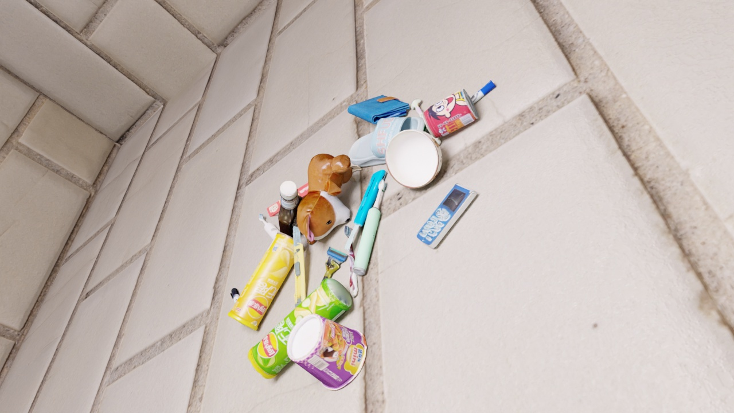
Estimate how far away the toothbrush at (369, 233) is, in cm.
105.7
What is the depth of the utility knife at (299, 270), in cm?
112.5
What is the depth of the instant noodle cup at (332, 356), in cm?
89.0
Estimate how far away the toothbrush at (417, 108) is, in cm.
114.1
